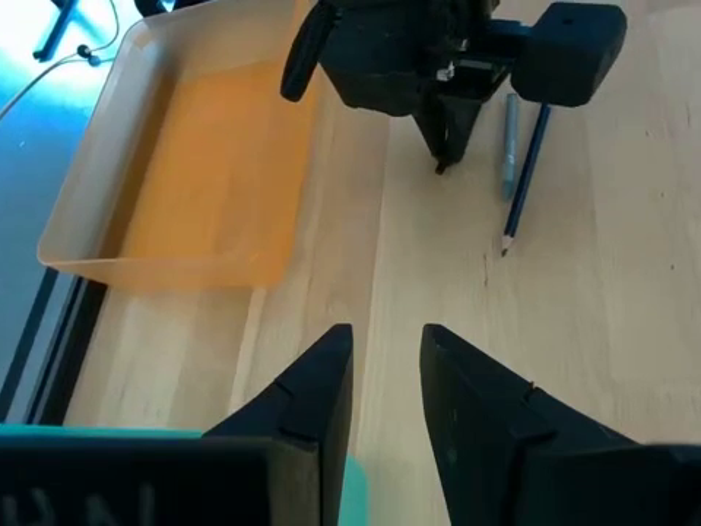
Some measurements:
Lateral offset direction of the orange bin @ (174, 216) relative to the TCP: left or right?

Left

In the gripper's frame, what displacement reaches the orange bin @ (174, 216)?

Left 16.3 centimetres, then down 4.4 centimetres, then forward 31.0 centimetres

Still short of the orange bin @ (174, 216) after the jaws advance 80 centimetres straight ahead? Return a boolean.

False

